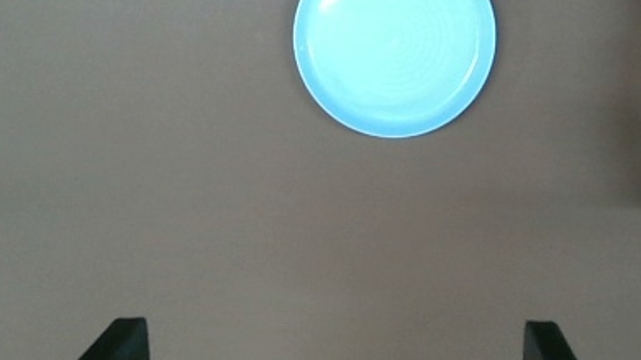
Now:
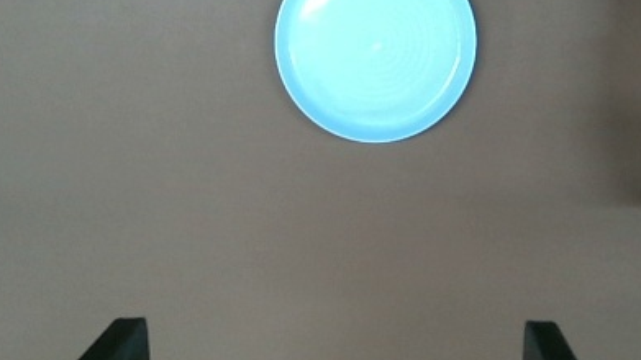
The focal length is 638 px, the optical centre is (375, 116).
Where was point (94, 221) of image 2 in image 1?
[106, 209]
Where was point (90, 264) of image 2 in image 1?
[102, 251]
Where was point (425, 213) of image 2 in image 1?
[438, 209]
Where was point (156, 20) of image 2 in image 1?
[174, 9]
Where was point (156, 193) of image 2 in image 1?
[170, 183]
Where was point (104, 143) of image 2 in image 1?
[118, 130]
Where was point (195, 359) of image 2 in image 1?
[204, 348]
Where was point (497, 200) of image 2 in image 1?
[511, 198]
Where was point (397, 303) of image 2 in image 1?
[407, 298]
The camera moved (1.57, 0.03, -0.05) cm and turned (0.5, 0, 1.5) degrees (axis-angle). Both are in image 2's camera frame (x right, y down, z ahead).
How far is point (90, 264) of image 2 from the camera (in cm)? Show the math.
Match in image 1: (102, 251)
Lens distortion: small
Without the rotation = (102, 251) rotated by (-0.5, 0, -1.5) degrees = (105, 264)
Parallax in x = 105 − 90 = 15 px
Pixels from centre = 105 − 375 = -270 px
Depth = (focal length × move right − pixels from centre × move ahead) ÷ parallax = (638 × 1.57 − (-270) × (-0.05)) ÷ 15 = (1001.66 − 13.5) ÷ 15 = 988.16 ÷ 15 = 65.9 cm
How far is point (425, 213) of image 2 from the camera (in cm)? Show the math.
Match in image 1: (438, 209)
Lens distortion: small
Without the rotation = (438, 209) rotated by (-0.5, 0, -1.5) degrees = (441, 213)
Parallax in x = 441 − 425 = 16 px
Pixels from centre = 441 − 375 = 66 px
Depth = (focal length × move right − pixels from centre × move ahead) ÷ parallax = (638 × 1.57 − 66 × (-0.05)) ÷ 16 = (1001.66 − (-3.3)) ÷ 16 = 1004.96 ÷ 16 = 62.8 cm
